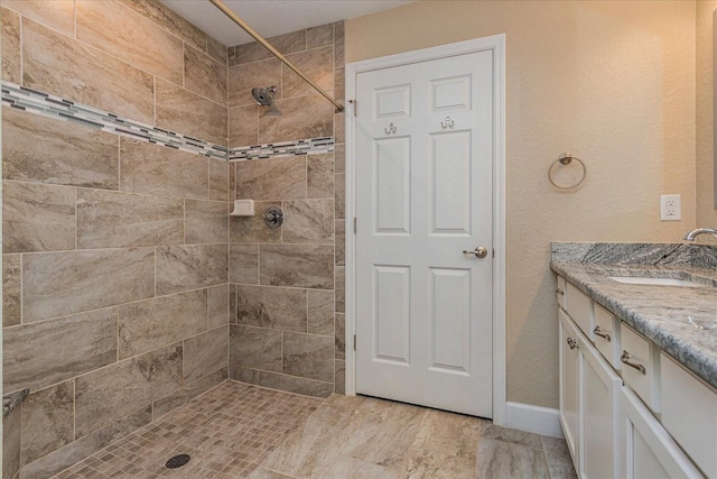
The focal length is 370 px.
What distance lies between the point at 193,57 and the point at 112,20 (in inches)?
20.9

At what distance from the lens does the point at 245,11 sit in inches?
92.1

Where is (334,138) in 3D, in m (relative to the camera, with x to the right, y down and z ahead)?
(-0.16, -0.66, 2.45)

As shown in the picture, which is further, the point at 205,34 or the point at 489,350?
the point at 205,34

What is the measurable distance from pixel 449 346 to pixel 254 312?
4.54ft

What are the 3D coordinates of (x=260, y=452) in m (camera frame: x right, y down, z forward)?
(-0.50, 1.09, 1.90)

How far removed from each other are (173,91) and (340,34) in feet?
3.68

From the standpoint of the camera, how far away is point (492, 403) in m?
2.11

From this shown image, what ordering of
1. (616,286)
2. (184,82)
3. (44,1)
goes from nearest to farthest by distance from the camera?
(616,286) → (44,1) → (184,82)

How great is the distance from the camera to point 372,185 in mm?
2363

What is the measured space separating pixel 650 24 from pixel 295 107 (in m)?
2.02

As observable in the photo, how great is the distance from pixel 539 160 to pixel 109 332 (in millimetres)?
2474

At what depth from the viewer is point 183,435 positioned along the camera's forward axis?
2055mm

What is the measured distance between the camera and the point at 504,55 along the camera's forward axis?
2.05 meters

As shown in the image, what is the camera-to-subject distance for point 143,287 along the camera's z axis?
2.14 metres

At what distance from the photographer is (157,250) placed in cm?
223

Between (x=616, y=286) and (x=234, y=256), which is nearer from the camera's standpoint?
(x=616, y=286)

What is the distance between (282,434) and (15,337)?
1.33m

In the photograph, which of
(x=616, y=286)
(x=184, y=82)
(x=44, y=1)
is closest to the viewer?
(x=616, y=286)

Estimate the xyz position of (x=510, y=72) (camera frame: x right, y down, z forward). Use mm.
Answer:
(839, -923, 2053)

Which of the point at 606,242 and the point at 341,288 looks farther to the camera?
the point at 341,288

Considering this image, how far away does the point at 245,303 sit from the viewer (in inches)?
107

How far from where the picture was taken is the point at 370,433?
79.0 inches
